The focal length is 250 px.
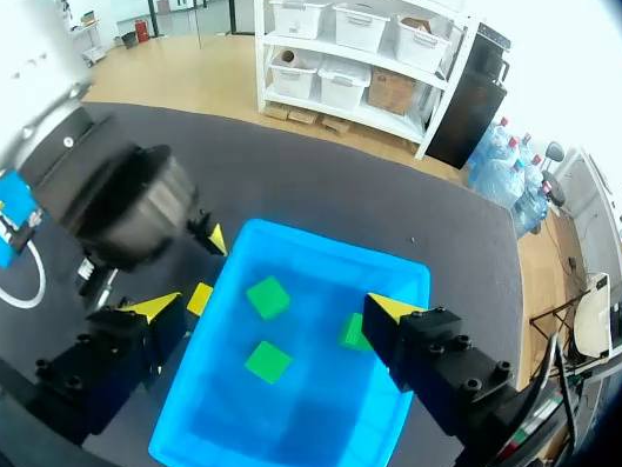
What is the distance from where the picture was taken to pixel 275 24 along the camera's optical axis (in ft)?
3.214

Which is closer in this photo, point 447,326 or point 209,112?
point 447,326

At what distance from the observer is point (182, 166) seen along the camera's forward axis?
321mm

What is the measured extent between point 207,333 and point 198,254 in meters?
0.120

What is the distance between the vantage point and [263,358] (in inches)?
7.33

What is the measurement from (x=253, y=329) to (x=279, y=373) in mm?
57

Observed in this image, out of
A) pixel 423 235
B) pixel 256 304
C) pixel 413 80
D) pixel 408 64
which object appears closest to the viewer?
pixel 256 304

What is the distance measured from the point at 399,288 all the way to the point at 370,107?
1.460 metres

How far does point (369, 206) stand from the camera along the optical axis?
321mm

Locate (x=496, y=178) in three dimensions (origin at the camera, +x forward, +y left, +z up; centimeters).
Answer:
(98.1, -95.6, 24.7)

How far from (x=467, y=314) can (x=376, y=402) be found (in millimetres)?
163

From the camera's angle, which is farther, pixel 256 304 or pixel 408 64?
pixel 408 64

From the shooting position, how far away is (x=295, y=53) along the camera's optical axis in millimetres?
1116

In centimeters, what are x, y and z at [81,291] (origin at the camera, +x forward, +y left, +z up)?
(20.8, 28.5, -8.4)

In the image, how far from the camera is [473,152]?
1321 mm

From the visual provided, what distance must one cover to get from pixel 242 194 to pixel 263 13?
4.232ft

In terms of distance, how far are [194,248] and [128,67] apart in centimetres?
331.2

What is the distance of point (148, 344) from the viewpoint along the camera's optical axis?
6.7cm

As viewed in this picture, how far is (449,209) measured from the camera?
0.334 metres

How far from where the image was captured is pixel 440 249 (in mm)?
300

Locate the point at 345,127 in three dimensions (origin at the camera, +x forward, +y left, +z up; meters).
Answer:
(1.432, -0.222, 0.647)

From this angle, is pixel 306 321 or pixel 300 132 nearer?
pixel 306 321

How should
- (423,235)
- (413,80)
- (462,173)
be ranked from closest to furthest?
(423,235) → (413,80) → (462,173)
